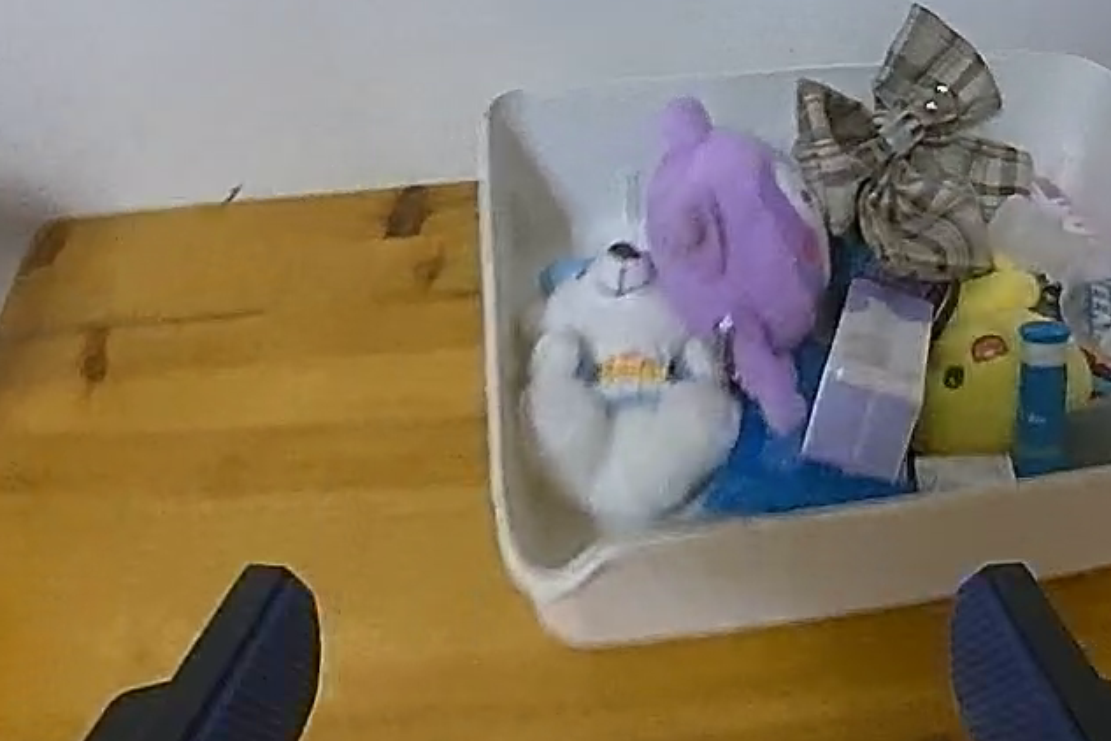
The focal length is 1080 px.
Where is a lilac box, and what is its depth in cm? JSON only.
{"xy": [869, 371], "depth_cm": 34.2}
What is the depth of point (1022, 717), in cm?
9.2
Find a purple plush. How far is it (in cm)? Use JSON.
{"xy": [732, 244], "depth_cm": 37.1}
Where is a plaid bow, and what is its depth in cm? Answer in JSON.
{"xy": [908, 148], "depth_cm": 43.1}
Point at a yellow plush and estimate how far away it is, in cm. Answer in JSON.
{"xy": [983, 380], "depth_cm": 38.0}
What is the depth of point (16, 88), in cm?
46.8
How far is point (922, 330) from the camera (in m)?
0.37
